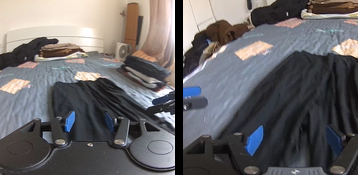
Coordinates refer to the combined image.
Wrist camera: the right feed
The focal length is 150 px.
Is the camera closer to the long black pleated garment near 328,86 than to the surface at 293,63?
Yep
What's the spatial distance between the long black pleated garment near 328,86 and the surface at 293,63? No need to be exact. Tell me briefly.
Around 18 cm, point to point.
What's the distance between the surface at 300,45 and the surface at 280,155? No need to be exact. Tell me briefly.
The distance is about 56 cm.
